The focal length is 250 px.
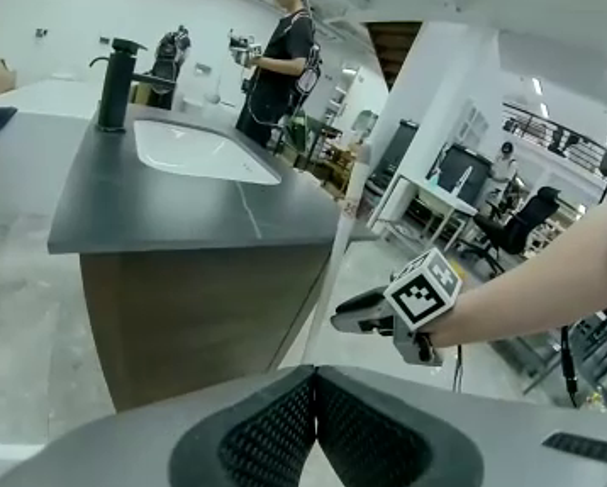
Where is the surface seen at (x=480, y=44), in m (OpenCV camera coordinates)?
(1.768, -2.002, 1.871)

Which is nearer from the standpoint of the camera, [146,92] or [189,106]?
[146,92]

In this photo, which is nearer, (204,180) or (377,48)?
(204,180)

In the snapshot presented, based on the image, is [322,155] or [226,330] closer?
[226,330]

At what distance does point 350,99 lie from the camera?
4.85 metres

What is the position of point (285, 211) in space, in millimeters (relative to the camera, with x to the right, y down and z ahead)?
(-29, -52, 408)

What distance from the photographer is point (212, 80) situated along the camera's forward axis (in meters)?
3.93

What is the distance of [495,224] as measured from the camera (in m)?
2.28

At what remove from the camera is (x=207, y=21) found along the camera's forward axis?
3270mm

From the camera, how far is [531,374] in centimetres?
153.1

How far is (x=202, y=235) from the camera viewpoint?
269mm

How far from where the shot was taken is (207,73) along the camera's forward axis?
3833 mm

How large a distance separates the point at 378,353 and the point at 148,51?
4.98 metres

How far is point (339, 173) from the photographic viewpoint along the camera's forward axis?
10.263 ft

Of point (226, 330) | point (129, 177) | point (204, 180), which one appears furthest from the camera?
point (226, 330)

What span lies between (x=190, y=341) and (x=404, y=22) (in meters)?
4.40

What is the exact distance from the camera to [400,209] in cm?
261.2

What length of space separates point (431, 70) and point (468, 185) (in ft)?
5.25

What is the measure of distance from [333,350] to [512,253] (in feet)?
7.41

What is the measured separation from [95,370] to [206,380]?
1.631ft

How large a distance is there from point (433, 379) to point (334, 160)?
2.78 m

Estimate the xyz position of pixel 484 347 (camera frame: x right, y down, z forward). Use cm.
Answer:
(140.9, 81.6, 168.1)

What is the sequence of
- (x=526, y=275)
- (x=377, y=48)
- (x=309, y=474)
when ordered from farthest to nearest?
(x=377, y=48) > (x=309, y=474) > (x=526, y=275)
